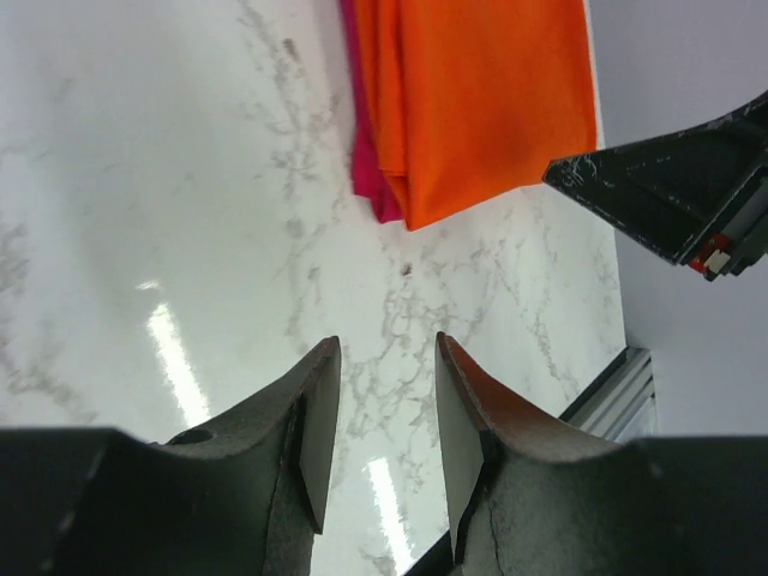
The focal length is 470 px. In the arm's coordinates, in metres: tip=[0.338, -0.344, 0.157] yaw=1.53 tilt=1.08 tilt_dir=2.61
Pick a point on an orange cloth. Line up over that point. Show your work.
Orange cloth: at (478, 87)
Where the gripper would land: (215, 326)
Gap right in the image ≈ 0.157 m
Gap up in the image ≈ 0.158 m
Image right, in the arm's axes = (cos(yaw), sin(yaw)) = (cos(1.53), sin(1.53)) = (0.041, 0.999)
Image up, in the arm's axes = (-sin(yaw), cos(yaw)) = (-0.999, 0.041)
Move = gap right × image right + gap up × image up = 0.157 × (0.041, 0.999) + 0.158 × (-0.999, 0.041) = (-0.151, 0.163) m
Goal = tip + move = (0.338, -0.344) + (-0.151, 0.163) = (0.187, -0.181) m
Length of the move = √((-0.151)² + 0.163²) = 0.222 m
Lined up already (within 0.02 m)? 0.222 ≥ 0.02, so no
